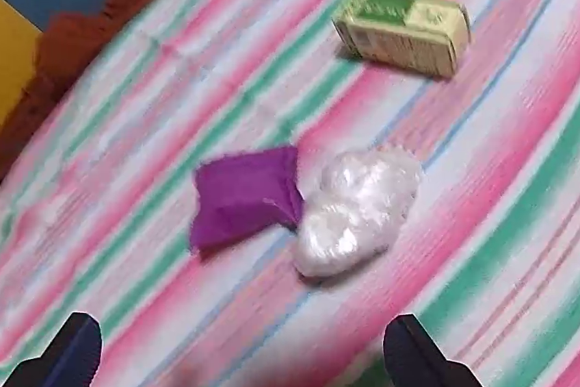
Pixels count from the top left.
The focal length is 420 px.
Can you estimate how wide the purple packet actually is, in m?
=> 0.048 m
